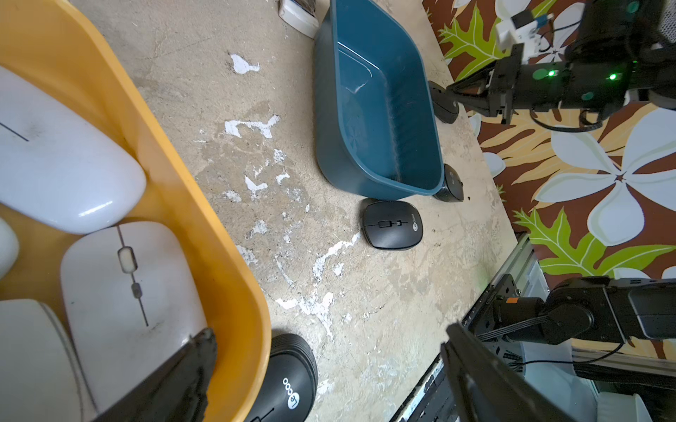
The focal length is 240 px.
1. From which side should air be blown at the white mice near (135,312) to move it away from the photo's middle, right or left?
right
2. Suppose a depth sensor's output is colored so far things are bright and near things are dark. Which of the black mice near (390,218) or the white mice near (135,312) shows up darker?
the white mice
3. If the robot grabbed the white mice near (135,312) when it meant to grab the black mice near (390,218), did it err to the left or right?
left
4. Sweeping sideways from the photo's centre, which direction gets you to the yellow bin near (55,50) before you hit the edge, right or left?
left
